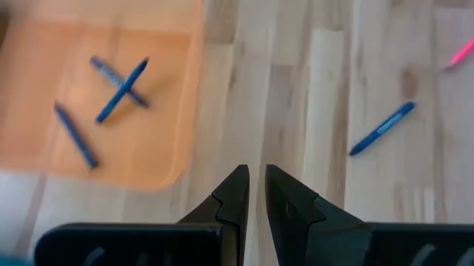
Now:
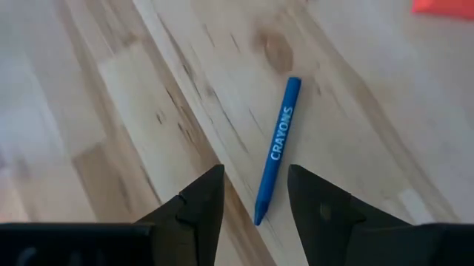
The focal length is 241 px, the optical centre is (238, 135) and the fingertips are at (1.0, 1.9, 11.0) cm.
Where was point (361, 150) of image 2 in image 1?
[420, 158]
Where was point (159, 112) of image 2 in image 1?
[332, 73]
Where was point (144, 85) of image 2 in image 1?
[332, 55]
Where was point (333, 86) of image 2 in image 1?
[426, 120]
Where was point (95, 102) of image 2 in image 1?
[301, 45]
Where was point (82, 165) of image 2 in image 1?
[275, 74]
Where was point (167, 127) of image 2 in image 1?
[332, 82]
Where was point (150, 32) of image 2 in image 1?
[351, 32]
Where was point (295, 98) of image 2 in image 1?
[406, 112]
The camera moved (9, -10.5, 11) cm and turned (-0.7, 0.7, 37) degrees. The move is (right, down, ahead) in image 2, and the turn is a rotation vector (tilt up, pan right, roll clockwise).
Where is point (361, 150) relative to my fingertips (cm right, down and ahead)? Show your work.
Match in image 1: (420, 158)
Lens distortion: small
Corrected for the turn = (420, 158) rotated by (0.7, -0.7, -37) degrees = (392, 43)
Disparity in y = 43 - 150 = -107 px
Pixels from centre = 43 - 135 = -92 px
Depth = (focal length * move down - pixels from centre * move ahead) / disparity = (241 * (-10.5) - (-92) * 11) / (-107) = (-2530.5 - (-1012)) / (-107) = -1518.5 / (-107) = 14.2 cm
Right of the camera = (x - centre x) * depth / focal length = (361 - 238) * 14.2 / 241 = 7.2 cm
Down from the camera = (y - centre y) * depth / focal length = (150 - 135) * 14.2 / 241 = 0.9 cm
From the fingertips = (right, down, depth) - fingertips = (7.2, 0.9, 14.2) - (1.0, 1.9, 11.0) = (6.2, -1.0, 3.2) cm
If I closed now, would that point be between the fingertips? no
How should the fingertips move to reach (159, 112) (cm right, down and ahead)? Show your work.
Match in image 1: (332, 73)
Lens distortion: small
Corrected for the turn = (332, 73) rotated by (0.7, -0.7, -37) degrees = (272, 27)
Disparity in x = 272 - 159 = 113 px
Pixels from centre = 272 - 238 = 34 px
Depth = (focal length * move right - pixels from centre * move ahead) / disparity = (241 * 9 - 34 * 11) / 113 = (2169 - 374) / 113 = 1795 / 113 = 15.9 cm
Right of the camera = (x - centre x) * depth / focal length = (159 - 238) * 15.9 / 241 = -5.2 cm
Down from the camera = (y - centre y) * depth / focal length = (112 - 135) * 15.9 / 241 = -1.5 cm
From the fingertips = (right, down, depth) - fingertips = (-5.2, -1.5, 15.9) - (1.0, 1.9, 11.0) = (-6.2, -3.4, 4.9) cm
If I closed now, would that point be between the fingertips? no
